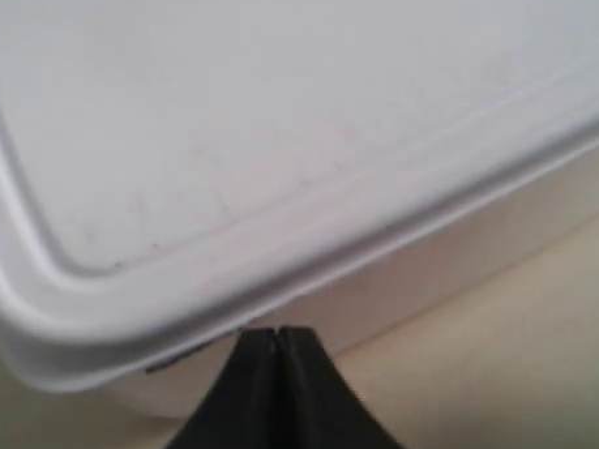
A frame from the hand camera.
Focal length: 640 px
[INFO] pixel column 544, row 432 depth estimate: 0.154 m
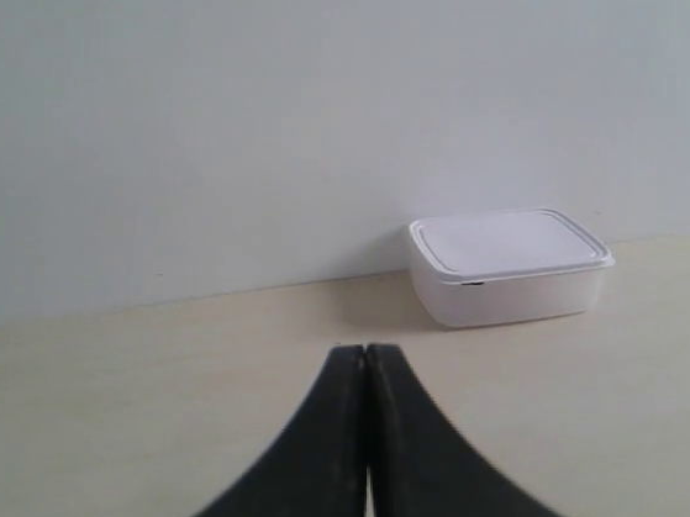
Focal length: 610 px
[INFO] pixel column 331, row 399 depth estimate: 0.094 m
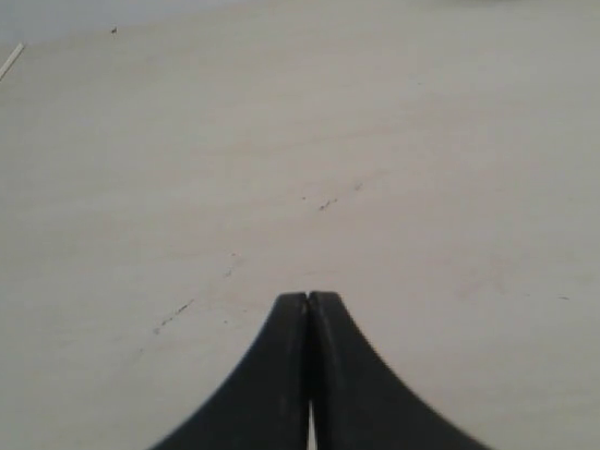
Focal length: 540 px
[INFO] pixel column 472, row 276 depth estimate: 0.300 m
